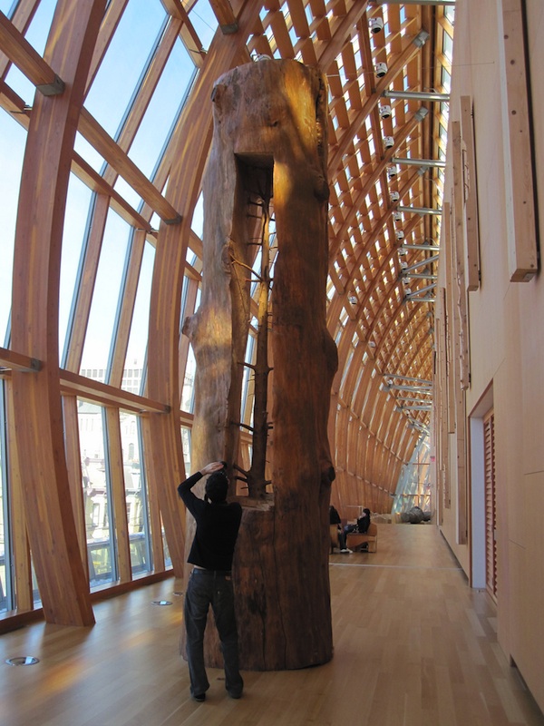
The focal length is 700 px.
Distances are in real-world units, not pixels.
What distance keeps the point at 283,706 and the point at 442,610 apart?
3.97 metres

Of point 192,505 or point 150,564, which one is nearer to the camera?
point 192,505

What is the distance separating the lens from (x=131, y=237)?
33.3 feet

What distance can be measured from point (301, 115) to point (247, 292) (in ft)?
5.03

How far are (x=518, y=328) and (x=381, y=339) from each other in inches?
1118

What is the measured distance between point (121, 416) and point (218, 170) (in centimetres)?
501

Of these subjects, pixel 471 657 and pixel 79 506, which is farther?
pixel 79 506

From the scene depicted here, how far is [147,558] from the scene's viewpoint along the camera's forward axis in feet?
33.5

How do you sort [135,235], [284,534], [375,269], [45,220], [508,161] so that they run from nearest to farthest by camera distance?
[508,161] → [284,534] → [45,220] → [135,235] → [375,269]

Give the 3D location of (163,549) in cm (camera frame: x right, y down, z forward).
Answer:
(-162, 279, 1052)

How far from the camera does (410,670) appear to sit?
5.02m

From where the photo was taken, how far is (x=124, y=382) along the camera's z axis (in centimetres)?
1038

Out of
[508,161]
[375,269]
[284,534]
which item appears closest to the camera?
[508,161]

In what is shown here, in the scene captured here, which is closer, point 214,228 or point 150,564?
point 214,228

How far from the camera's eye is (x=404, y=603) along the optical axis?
26.1 ft

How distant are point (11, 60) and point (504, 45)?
162 inches

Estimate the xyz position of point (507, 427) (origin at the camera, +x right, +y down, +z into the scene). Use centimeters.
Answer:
(183, 51, 548)

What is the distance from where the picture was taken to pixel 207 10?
10.0 m

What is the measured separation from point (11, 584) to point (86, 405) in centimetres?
265

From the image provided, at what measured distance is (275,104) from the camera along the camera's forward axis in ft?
18.8

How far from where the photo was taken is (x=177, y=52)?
989 centimetres

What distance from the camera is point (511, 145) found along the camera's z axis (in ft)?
12.8

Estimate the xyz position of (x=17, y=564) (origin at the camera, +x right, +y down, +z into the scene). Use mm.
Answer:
(-2501, 1984, 6922)
